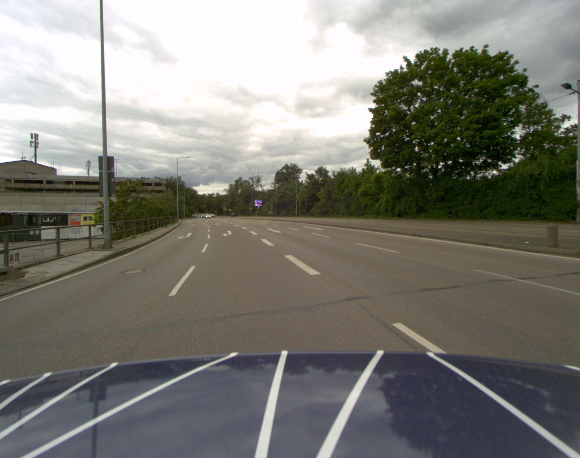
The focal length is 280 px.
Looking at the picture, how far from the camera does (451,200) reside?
26.0m

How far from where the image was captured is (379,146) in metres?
26.4

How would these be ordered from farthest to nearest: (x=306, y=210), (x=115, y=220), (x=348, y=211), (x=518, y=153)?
(x=306, y=210) → (x=348, y=211) → (x=115, y=220) → (x=518, y=153)

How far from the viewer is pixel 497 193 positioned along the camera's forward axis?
2183 cm

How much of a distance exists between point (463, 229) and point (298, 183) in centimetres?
4769

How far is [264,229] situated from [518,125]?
2032 cm

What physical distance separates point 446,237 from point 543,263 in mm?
5525

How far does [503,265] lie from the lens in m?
7.74

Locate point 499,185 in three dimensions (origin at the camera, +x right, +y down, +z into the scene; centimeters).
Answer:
(1620, -344, 2204)

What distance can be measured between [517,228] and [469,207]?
7259 mm

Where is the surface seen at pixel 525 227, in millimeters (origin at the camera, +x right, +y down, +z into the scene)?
(14626, -127, 17941)

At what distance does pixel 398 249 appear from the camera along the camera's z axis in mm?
10999

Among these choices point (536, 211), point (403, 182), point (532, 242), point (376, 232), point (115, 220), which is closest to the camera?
point (532, 242)

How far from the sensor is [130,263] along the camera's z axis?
33.2ft

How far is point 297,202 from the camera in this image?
6056 centimetres

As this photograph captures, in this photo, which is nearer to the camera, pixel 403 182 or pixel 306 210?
pixel 403 182

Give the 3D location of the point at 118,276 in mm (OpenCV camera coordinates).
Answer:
(-4885, 1325, 8065)

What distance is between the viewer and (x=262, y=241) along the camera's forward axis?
15.0 metres

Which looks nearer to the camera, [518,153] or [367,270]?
[367,270]

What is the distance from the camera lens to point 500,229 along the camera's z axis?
17384 millimetres

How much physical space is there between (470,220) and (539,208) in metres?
5.54

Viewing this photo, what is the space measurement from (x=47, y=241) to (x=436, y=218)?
70552 millimetres
